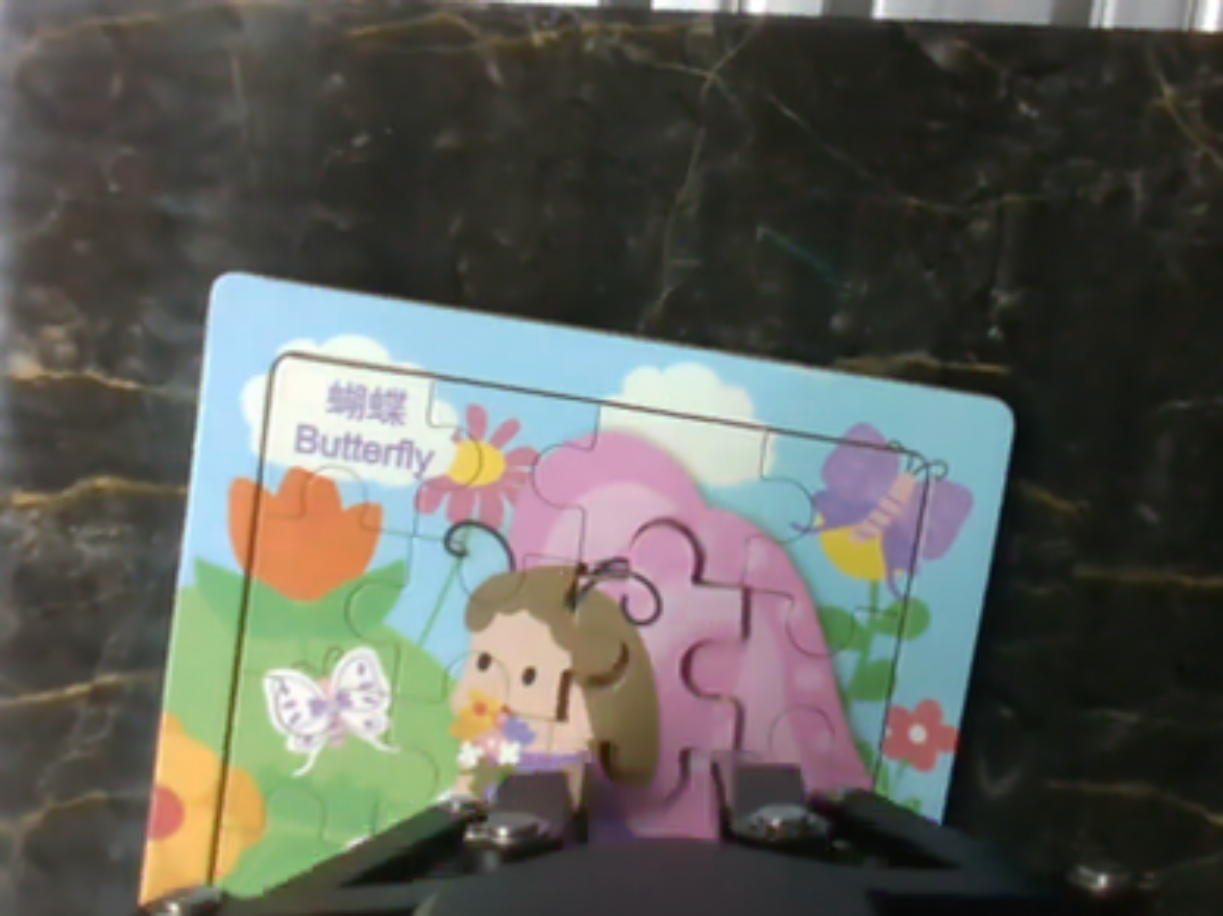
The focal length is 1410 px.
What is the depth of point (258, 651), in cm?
26.6
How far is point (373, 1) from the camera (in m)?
0.25
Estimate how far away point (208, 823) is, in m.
0.27
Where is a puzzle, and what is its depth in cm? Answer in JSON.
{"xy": [589, 554], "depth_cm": 26.0}
